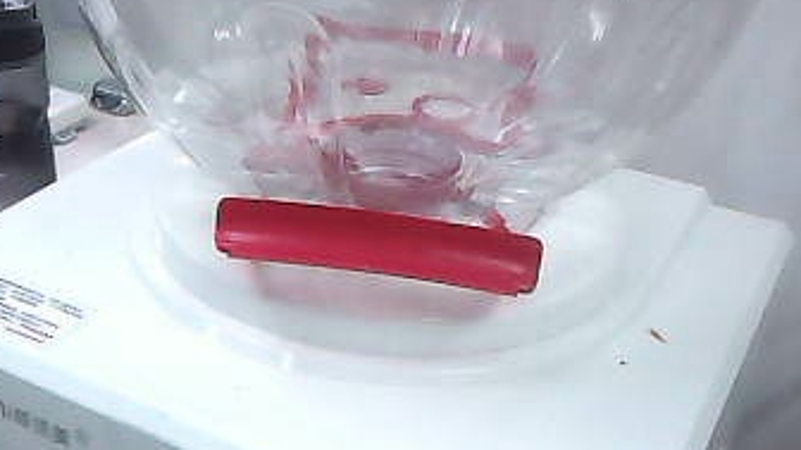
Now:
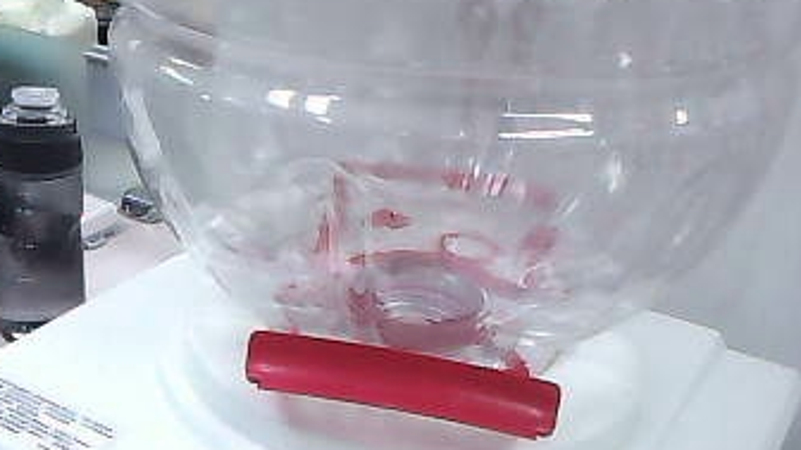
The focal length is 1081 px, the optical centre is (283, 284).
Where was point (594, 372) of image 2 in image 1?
[577, 231]
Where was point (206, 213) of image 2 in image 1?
[168, 80]
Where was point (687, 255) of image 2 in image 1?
[673, 97]
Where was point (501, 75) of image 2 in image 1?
out of view
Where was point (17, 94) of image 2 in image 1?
out of view
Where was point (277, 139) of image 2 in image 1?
out of view
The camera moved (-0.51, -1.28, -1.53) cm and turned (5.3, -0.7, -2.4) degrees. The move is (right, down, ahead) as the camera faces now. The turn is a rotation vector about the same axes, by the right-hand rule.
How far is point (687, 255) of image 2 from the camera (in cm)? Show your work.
Match in image 1: (673, 97)
Lens distortion: small
Without the rotation = (673, 97) rotated by (-5.3, 0.7, 2.4) degrees = (689, 215)
Shift in y = 215 - 255 = -40 px
Pixels from centre = 215 - 284 = -69 px
Depth = (focal length * move down - pixels from centre * move ahead) / shift = (1081 * (-1.28) - (-69) * (-1.53)) / (-40) = (-1383.68 - 105.57) / (-40) = -1489.25 / (-40) = 37.2 cm
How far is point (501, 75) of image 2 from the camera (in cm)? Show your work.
Match in image 1: out of view, so can't triangulate
Estimated depth ~ 30.3 cm
